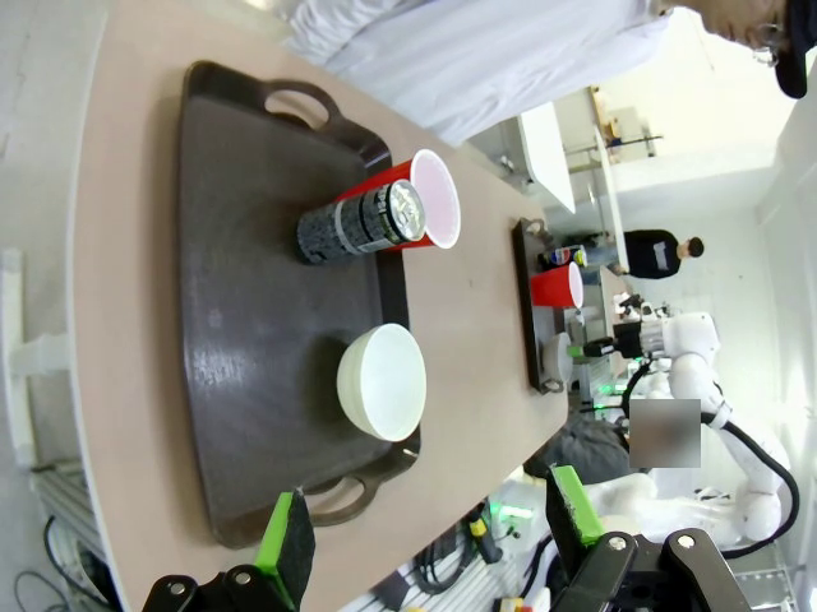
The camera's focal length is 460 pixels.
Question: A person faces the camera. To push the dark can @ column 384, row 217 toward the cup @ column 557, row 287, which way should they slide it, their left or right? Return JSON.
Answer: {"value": "left"}

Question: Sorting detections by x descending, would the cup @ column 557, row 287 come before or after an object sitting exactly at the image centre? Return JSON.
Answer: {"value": "before"}

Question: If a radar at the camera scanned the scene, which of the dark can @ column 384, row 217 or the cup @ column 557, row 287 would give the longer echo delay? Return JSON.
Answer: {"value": "the cup"}

